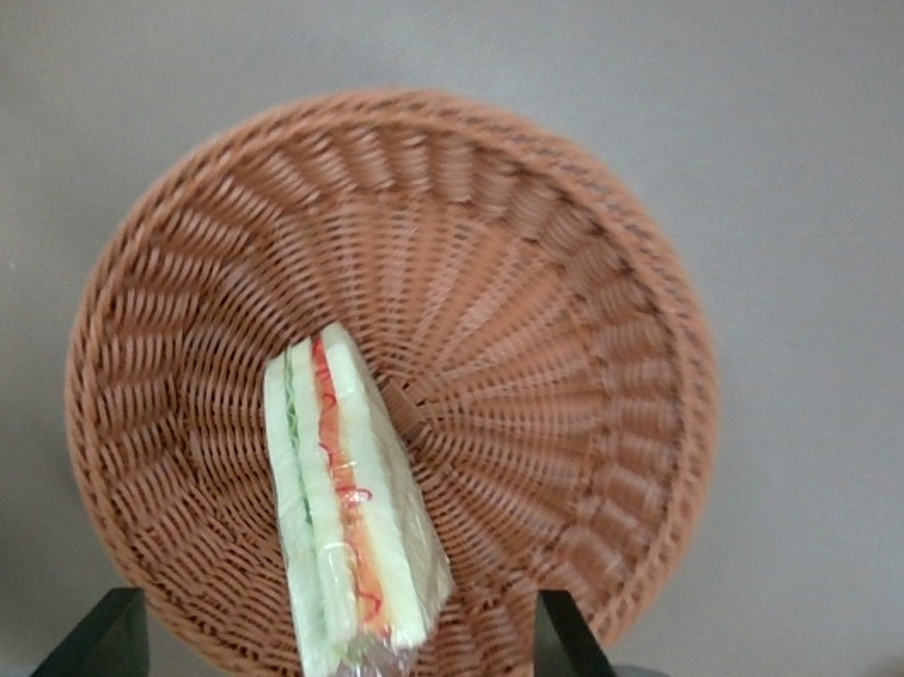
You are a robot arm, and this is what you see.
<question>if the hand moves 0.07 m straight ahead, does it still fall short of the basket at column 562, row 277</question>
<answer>yes</answer>
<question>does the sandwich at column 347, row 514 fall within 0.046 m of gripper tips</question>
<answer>no</answer>
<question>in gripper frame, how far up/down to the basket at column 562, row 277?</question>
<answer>up by 0.078 m</answer>
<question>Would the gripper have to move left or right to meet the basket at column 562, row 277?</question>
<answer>right</answer>
